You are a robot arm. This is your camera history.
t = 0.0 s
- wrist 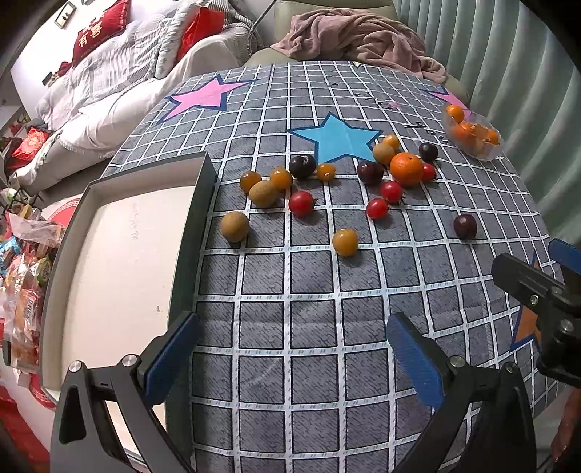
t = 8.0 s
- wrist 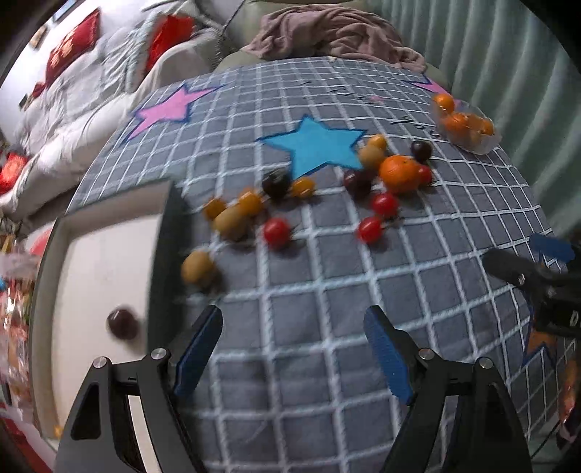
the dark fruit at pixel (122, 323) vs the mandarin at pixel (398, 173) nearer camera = dark fruit
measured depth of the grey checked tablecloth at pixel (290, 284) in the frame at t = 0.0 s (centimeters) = 17.4
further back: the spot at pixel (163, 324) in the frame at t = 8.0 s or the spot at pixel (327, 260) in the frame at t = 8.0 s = spot at pixel (327, 260) in the frame at t = 8.0 s
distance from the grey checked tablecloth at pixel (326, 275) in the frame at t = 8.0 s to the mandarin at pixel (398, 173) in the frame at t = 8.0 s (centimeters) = 10.9
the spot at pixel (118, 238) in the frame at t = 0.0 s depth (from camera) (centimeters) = 20.5
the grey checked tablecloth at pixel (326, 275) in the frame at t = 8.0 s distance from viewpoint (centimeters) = 15.9
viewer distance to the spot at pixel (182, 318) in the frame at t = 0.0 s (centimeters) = 9.1
